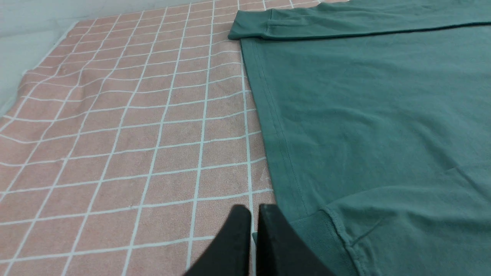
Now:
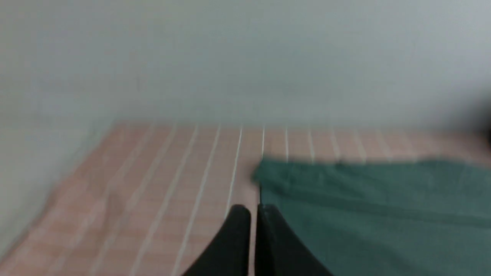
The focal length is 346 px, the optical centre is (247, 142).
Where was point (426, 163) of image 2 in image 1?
out of view
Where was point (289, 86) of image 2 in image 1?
out of view
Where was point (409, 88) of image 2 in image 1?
out of view
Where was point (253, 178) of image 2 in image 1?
[231, 37]
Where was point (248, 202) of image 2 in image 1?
[229, 49]
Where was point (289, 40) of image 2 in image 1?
out of view
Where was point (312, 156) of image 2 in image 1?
[293, 11]
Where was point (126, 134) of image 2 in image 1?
[94, 31]
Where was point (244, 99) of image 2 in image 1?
out of view
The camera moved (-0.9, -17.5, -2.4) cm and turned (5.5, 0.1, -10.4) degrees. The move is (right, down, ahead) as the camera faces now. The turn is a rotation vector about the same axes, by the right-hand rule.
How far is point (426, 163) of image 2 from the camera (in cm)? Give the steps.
Match in image 1: out of view, so can't triangulate
Depth ≈ 61.9 cm
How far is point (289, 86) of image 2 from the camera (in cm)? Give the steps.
Match in image 1: out of view, so can't triangulate
Depth ≈ 67.1 cm
